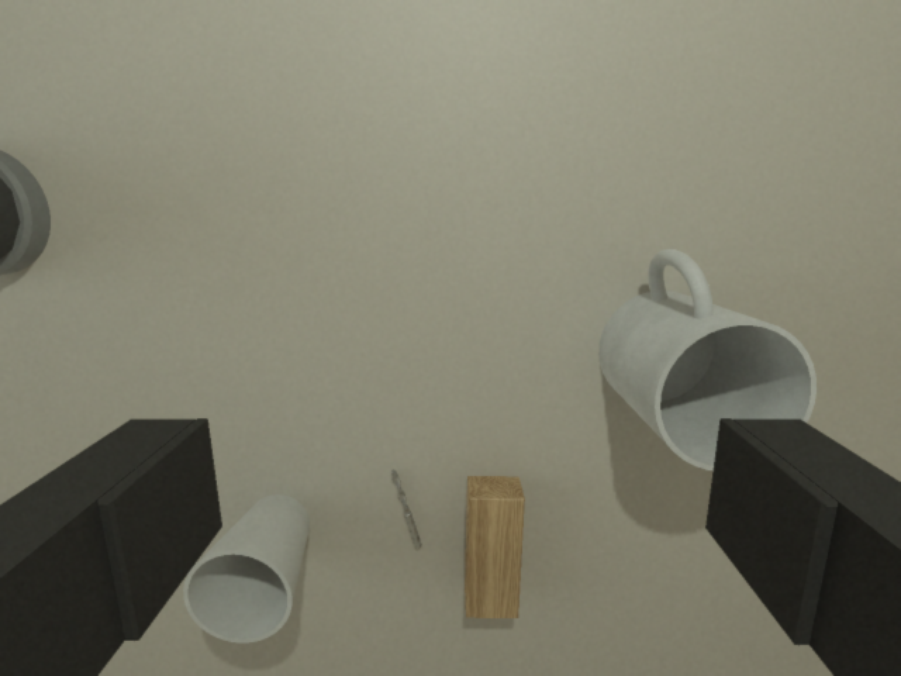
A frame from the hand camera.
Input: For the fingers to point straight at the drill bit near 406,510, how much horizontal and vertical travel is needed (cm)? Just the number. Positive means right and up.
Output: (-4.2, -18.9)
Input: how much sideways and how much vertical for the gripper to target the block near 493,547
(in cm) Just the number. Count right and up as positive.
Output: (+2.6, -20.1)
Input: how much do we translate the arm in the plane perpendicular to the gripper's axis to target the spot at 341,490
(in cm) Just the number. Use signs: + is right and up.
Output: (-9.5, -17.4)
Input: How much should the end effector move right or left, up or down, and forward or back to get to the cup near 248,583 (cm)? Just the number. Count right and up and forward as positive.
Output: (-15.7, -22.6, +23.7)
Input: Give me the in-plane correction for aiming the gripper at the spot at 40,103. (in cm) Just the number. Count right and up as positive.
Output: (-28.4, +11.6)
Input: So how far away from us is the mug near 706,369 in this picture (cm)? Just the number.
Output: 38.9
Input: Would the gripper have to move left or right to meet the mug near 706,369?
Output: right
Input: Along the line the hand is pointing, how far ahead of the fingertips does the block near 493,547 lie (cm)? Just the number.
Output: 24.9
